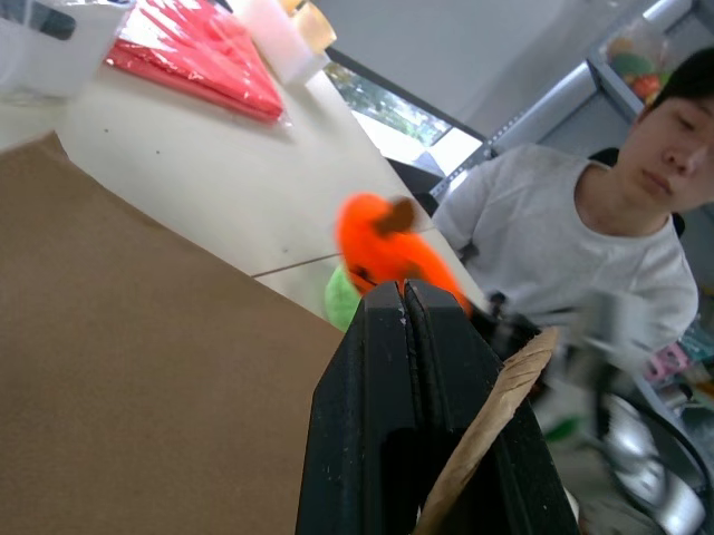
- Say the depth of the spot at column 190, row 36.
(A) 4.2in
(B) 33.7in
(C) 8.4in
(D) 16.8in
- D
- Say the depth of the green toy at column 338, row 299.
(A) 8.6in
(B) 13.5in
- B
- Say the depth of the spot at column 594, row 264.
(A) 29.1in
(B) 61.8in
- A
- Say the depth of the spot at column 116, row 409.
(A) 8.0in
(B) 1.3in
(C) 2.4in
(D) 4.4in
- A
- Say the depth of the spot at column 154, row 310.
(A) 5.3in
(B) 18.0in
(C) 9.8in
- C
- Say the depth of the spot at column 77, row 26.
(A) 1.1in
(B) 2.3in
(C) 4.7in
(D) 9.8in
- D
